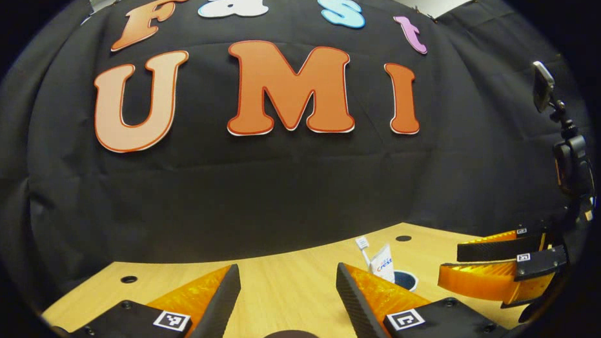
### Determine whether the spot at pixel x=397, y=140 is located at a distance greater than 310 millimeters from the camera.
yes

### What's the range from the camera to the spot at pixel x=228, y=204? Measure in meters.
That's 0.506 meters.

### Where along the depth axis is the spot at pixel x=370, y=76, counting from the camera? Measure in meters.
Close to 0.596 meters.

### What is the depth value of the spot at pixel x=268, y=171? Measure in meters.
It's 0.535 meters away.

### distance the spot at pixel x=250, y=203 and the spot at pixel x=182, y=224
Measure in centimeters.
Roughly 20.0 centimeters in a straight line.

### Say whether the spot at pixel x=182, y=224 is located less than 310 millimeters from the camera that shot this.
no

